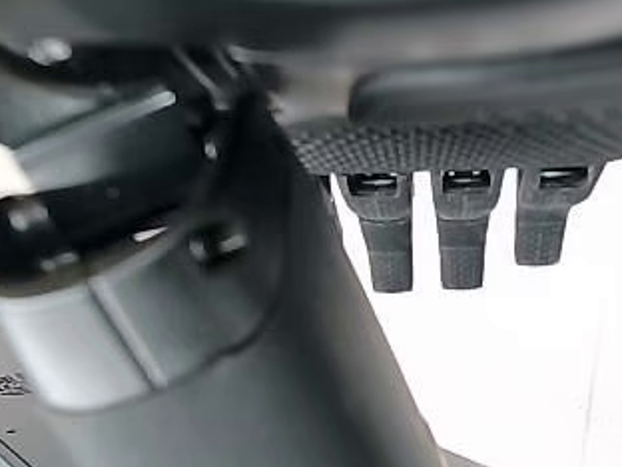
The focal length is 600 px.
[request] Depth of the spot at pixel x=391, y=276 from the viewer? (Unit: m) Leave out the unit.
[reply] 0.171
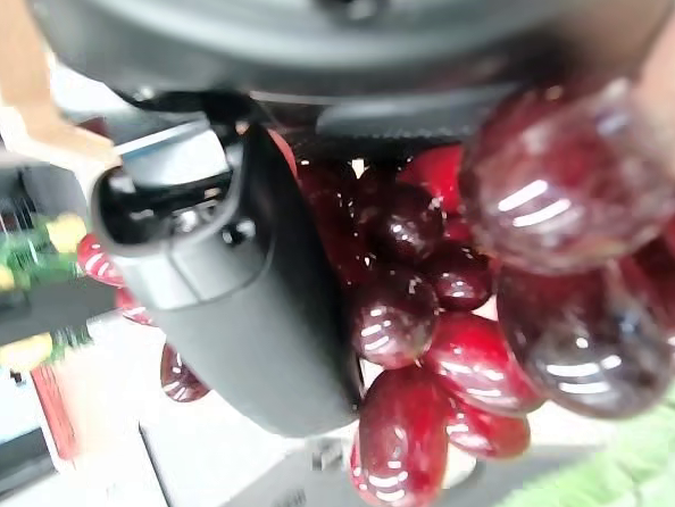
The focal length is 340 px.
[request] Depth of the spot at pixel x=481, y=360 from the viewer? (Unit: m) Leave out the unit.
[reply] 0.076
